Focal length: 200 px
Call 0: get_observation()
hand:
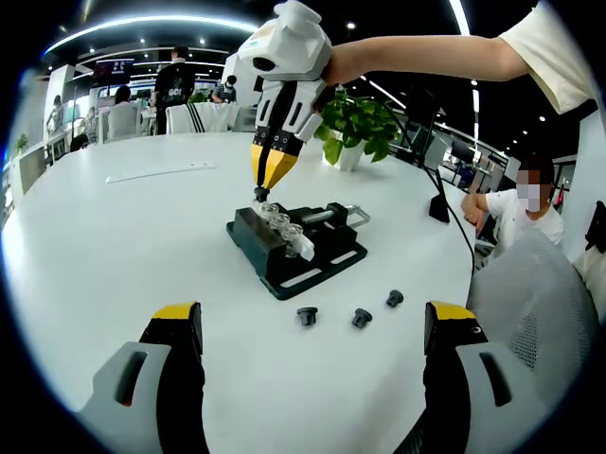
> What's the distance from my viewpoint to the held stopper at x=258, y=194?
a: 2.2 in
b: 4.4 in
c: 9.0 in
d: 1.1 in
c
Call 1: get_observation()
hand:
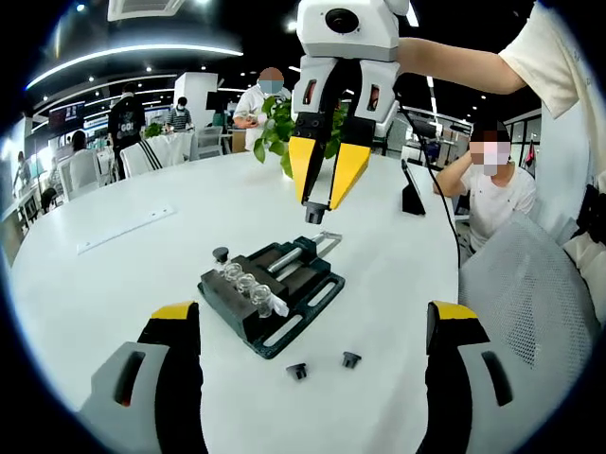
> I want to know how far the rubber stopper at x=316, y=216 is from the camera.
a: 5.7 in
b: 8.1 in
a
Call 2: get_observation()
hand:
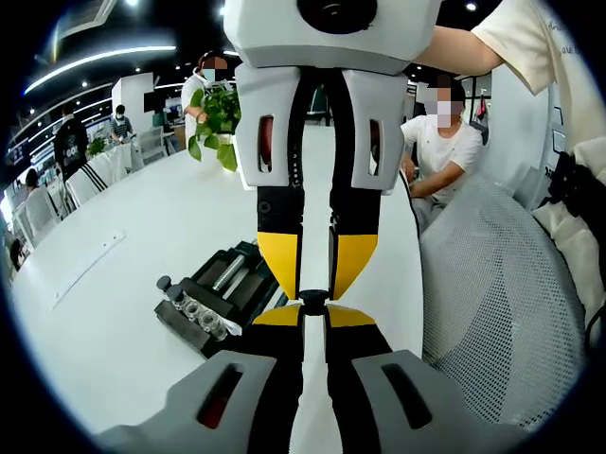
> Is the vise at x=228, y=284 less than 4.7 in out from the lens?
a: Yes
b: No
b
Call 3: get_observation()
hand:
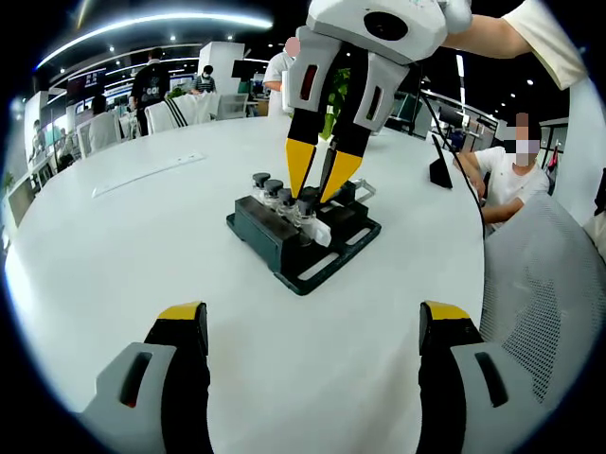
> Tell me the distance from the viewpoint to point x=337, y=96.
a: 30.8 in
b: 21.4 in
b
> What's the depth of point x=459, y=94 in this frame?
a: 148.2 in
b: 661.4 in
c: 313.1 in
a
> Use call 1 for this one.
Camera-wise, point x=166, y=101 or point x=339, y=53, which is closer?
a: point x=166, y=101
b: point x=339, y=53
b
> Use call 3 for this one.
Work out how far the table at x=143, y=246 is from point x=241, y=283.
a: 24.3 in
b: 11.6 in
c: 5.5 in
c
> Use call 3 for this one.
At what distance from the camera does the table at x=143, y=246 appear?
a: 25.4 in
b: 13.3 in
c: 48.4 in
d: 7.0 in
d
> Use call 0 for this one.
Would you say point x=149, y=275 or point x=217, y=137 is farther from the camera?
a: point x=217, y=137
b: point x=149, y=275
a
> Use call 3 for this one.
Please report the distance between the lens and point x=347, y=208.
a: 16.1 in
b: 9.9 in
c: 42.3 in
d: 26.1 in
b
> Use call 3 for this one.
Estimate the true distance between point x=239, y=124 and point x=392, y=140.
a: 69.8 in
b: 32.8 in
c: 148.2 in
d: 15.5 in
b
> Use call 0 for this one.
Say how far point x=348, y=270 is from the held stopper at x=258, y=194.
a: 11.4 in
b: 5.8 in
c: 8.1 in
b
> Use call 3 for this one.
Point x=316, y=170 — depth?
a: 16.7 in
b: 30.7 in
a
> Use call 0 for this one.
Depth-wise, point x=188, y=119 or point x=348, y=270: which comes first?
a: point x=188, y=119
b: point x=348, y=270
b
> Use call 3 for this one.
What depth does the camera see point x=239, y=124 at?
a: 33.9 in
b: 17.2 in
a
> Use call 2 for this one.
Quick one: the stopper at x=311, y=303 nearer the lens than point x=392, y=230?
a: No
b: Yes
b
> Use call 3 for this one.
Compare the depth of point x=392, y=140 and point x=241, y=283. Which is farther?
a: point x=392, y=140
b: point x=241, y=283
a
